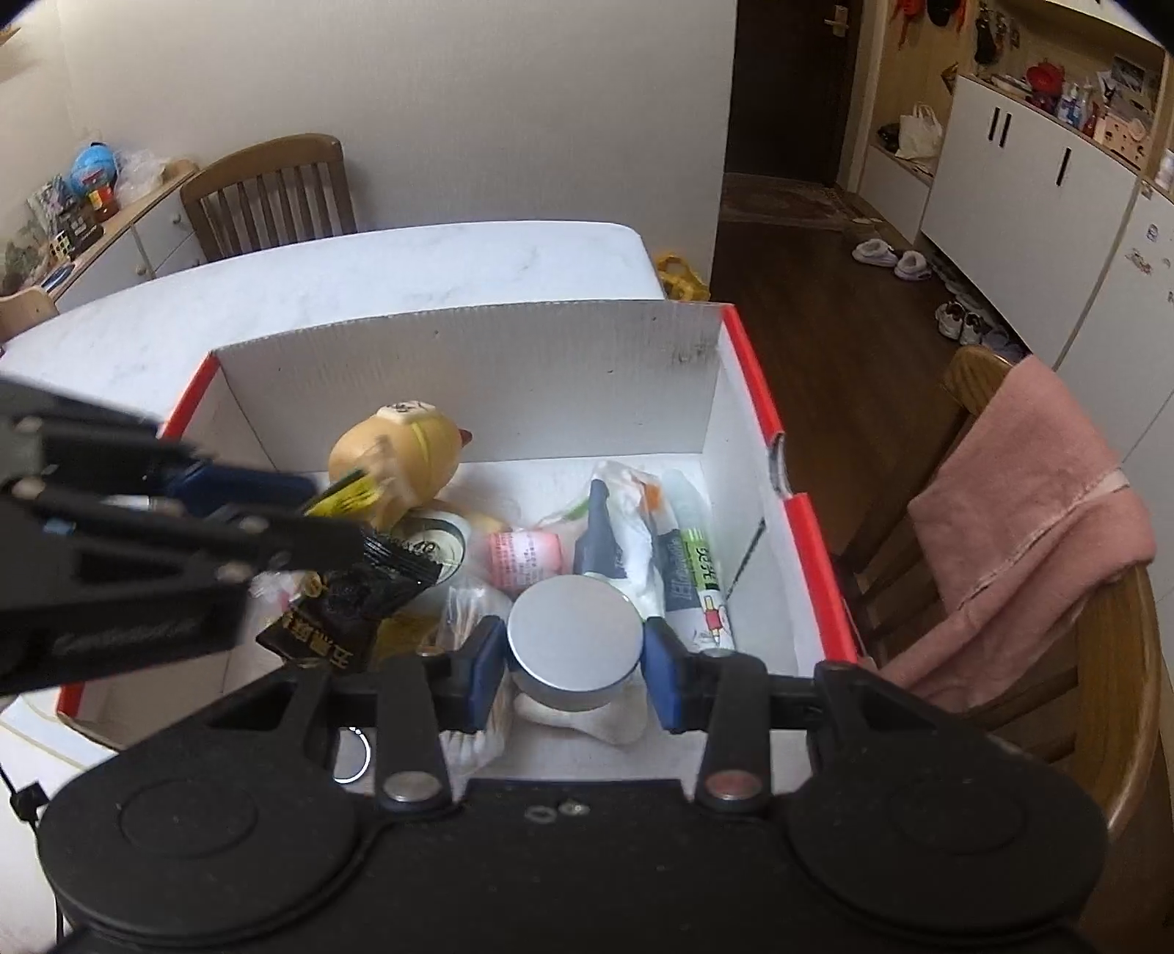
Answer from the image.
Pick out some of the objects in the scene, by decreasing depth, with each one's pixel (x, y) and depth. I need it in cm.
white slipper: [876, 252]; 194.9 cm
white slipper: [913, 266]; 189.9 cm
white slipper: [950, 315]; 165.0 cm
wooden chair: [292, 189]; 102.4 cm
white cabinet: [160, 231]; 87.0 cm
white cardboard box: [545, 392]; 29.1 cm
black snack packet: [337, 617]; 19.7 cm

